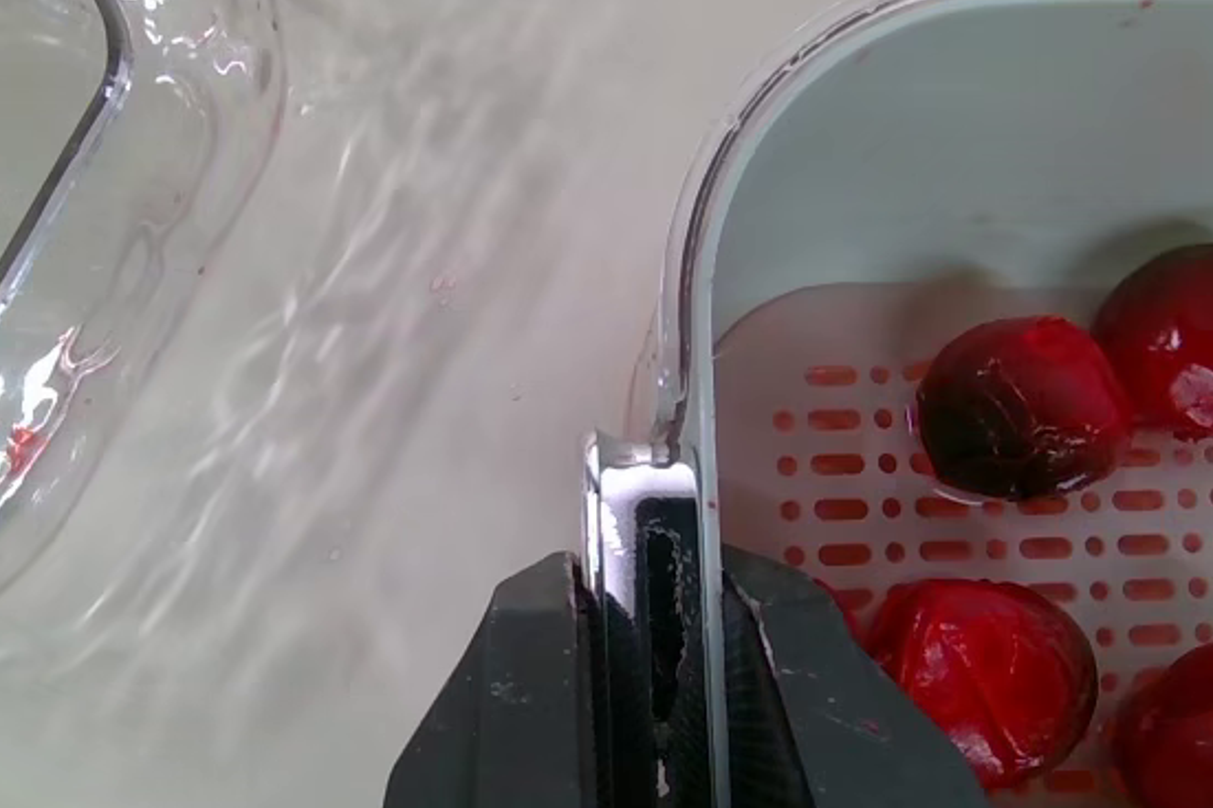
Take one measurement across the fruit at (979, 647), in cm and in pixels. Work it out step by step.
True span ≈ 2.9 cm
Edges: (922, 582), (1069, 749)
Apparent span = √((1069 − 922)² + (749 − 582)²) = 222 px
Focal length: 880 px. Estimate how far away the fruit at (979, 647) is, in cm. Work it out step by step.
Depth = focal length × true span / apparent span = 880 × 2.9 / 222 = 11.5 cm
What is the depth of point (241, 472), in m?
0.157
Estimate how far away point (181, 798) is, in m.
0.150
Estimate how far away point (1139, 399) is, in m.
0.132
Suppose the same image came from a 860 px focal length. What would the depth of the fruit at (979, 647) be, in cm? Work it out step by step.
Depth = focal length × true span / apparent span = 860 × 2.9 / 222 = 11.2 cm
